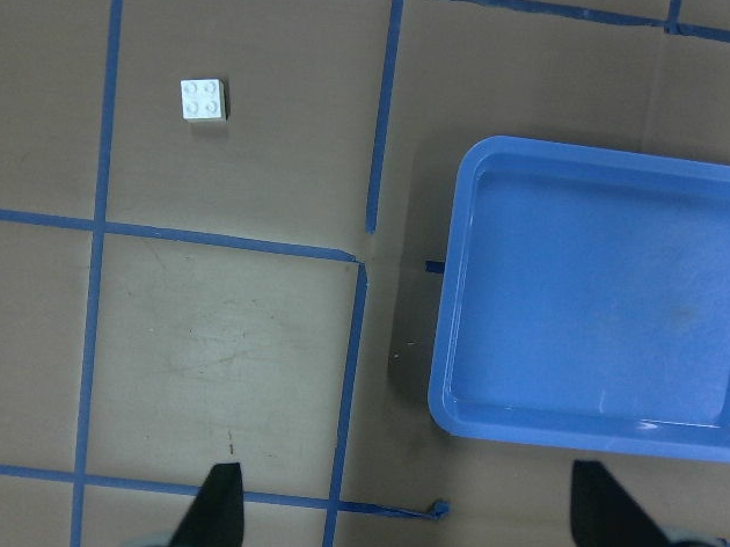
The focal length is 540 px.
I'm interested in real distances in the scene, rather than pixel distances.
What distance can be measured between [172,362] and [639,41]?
0.514 m

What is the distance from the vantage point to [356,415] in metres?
0.508

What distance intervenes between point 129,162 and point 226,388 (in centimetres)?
22.2

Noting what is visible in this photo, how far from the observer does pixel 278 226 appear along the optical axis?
488 mm

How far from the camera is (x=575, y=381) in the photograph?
50.8 centimetres

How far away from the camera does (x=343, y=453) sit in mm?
511

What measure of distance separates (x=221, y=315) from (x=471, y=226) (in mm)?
242

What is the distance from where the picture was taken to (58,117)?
0.474 meters

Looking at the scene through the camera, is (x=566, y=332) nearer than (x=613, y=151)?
No

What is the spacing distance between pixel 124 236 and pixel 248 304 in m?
0.126

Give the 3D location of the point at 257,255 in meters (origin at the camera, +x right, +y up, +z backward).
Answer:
(-0.098, 0.016, -0.490)

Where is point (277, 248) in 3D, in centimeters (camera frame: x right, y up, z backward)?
(-8.0, 2.3, -48.9)

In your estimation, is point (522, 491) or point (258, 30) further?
point (522, 491)

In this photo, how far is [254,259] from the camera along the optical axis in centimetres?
49.1

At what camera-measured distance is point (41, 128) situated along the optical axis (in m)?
0.474

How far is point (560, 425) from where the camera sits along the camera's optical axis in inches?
19.36

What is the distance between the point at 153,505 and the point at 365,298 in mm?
283

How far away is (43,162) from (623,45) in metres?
0.528

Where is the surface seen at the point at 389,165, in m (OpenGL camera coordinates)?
(0.022, 0.098, -0.485)

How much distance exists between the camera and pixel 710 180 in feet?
1.520
